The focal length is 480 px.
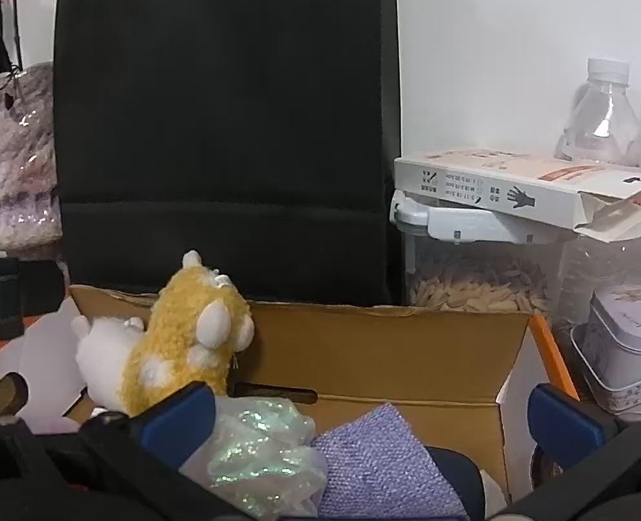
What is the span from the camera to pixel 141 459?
0.072 meters

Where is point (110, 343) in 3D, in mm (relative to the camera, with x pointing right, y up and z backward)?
(-131, -50, -274)

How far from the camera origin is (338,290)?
0.291 metres

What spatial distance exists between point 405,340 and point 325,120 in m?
0.134

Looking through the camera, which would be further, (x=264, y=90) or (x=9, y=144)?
(x=9, y=144)

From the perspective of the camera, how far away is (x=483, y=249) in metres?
0.277

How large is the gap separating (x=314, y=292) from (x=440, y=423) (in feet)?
0.365

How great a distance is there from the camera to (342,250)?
0.281m

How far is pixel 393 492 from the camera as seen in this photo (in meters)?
0.166

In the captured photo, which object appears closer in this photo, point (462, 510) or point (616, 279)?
point (462, 510)

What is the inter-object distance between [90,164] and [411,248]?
23.2 cm

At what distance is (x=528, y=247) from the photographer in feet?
0.870

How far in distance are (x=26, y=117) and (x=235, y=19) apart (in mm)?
193

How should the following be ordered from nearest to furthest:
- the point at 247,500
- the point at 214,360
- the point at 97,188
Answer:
the point at 247,500 → the point at 214,360 → the point at 97,188

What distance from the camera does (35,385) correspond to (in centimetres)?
27.1

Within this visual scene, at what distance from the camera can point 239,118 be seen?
0.274m

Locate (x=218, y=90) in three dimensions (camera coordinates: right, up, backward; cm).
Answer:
(-6.3, 10.1, -27.2)

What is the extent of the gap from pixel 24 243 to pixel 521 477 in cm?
38.6

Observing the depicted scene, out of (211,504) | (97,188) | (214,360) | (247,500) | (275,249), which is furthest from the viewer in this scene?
(97,188)

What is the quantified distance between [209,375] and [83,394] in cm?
13.1

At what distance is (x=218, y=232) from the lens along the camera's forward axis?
0.303m

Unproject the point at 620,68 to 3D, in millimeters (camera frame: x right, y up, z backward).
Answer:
(208, 139, -273)

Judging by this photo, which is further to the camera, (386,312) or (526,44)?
(526,44)
